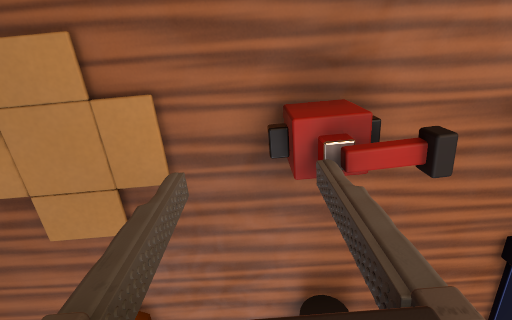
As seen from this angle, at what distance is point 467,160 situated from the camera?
0.24 m

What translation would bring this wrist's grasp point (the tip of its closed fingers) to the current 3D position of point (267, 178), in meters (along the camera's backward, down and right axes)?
(-0.079, 0.006, 0.013)

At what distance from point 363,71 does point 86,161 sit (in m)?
0.24

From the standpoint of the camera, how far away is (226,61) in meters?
0.21

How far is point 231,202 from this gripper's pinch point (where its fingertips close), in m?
0.09

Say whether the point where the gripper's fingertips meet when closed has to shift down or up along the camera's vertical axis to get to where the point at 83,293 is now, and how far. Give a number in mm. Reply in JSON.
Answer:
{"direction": "down", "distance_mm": 29}

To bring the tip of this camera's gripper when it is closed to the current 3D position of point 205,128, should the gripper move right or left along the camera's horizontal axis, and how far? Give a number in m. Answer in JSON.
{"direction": "left", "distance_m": 0.040}

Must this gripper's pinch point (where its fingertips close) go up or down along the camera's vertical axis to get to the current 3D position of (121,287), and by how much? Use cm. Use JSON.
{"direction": "down", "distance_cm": 2.9}

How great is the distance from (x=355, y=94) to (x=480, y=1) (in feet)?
0.35

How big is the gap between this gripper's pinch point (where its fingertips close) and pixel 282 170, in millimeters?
81

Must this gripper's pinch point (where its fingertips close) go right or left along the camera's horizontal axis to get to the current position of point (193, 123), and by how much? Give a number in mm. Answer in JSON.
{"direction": "left", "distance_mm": 50}

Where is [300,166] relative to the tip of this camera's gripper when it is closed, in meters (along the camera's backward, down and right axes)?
(-0.015, -0.007, 0.033)

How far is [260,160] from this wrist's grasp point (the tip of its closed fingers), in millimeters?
73

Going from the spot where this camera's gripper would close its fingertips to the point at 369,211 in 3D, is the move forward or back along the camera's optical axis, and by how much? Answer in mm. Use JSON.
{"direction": "back", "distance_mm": 60}

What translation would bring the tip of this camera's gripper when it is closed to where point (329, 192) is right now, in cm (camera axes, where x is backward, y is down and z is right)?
(3.1, 0.5, 4.0)

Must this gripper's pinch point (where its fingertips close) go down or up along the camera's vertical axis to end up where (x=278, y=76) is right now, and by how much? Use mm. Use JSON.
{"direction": "up", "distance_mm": 78}

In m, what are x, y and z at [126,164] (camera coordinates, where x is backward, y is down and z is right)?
(-0.233, 0.004, -0.112)

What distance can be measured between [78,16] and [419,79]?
26.6 cm

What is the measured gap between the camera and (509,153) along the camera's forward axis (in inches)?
9.51

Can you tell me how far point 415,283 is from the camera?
2.90 inches
